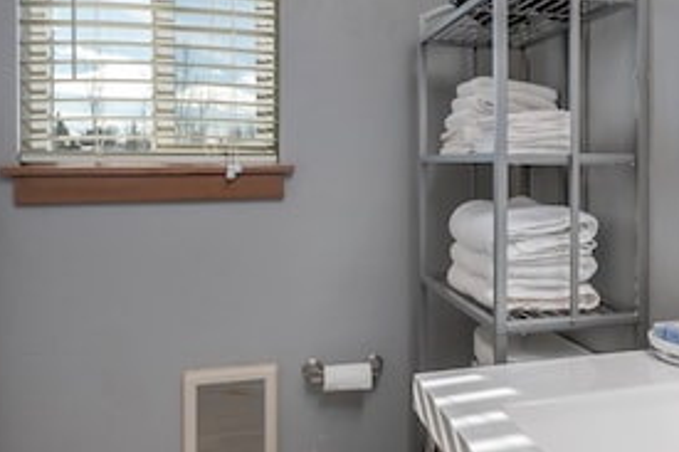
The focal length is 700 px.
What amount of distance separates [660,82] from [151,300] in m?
1.32

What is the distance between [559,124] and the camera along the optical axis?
126 cm

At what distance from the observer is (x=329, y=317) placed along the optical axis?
195 centimetres

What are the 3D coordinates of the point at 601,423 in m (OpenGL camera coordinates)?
(0.35, -0.26, -0.92)

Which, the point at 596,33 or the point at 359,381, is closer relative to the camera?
the point at 596,33

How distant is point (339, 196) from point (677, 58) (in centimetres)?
101

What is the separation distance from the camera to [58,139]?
6.13 ft

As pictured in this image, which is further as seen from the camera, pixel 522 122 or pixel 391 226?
pixel 391 226

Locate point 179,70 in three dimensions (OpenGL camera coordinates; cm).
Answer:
(-39, 40, -187)

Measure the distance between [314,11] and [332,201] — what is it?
507mm

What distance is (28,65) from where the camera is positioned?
6.03 ft

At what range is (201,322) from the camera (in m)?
1.91

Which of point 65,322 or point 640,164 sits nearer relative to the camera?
point 640,164

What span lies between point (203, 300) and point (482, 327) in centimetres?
75

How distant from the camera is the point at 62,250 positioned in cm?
187

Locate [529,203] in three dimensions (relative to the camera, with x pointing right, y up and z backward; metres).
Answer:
(0.41, 0.05, -1.44)

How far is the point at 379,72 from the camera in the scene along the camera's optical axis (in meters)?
1.90

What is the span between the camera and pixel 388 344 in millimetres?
1977

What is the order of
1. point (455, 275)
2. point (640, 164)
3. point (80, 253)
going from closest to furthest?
point (640, 164) → point (455, 275) → point (80, 253)

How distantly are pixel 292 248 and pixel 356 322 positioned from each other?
27 centimetres

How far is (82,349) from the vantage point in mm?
1899

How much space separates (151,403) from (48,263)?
0.42 m

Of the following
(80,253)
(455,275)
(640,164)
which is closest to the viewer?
(640,164)
